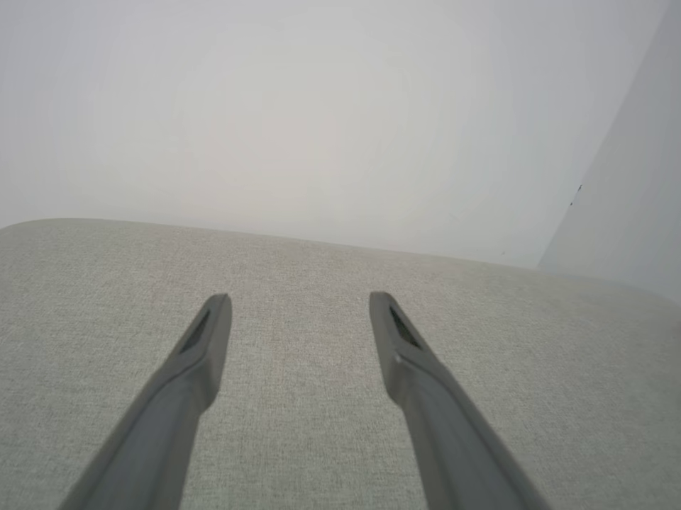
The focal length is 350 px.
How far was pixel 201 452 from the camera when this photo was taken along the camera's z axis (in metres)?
0.210

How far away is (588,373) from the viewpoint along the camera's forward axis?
353 millimetres

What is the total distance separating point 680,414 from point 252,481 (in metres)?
0.388

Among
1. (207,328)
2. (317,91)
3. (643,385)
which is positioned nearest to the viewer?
(207,328)

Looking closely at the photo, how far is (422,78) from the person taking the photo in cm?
59.5

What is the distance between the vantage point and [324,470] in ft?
0.720

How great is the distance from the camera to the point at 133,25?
46.8 centimetres

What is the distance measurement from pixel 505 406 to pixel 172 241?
1.322 ft

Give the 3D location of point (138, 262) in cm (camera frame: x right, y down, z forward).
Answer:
(-22.9, 0.8, 37.3)

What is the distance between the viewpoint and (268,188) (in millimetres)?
633

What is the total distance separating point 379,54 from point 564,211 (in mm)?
536

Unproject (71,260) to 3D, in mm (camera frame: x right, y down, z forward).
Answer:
(-300, 6, 355)

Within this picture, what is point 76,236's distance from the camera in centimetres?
40.2

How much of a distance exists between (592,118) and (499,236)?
0.282m

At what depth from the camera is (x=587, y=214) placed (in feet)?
2.620

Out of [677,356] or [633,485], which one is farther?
[677,356]

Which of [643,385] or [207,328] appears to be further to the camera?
[643,385]

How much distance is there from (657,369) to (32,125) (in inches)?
36.06

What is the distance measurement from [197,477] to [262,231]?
49.1cm

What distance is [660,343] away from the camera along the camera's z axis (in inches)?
17.20

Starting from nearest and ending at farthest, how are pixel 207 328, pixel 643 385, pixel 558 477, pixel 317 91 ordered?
pixel 207 328
pixel 558 477
pixel 643 385
pixel 317 91

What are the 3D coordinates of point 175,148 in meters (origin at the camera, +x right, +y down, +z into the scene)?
(-0.285, -0.186, 0.568)

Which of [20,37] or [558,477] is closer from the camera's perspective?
[558,477]
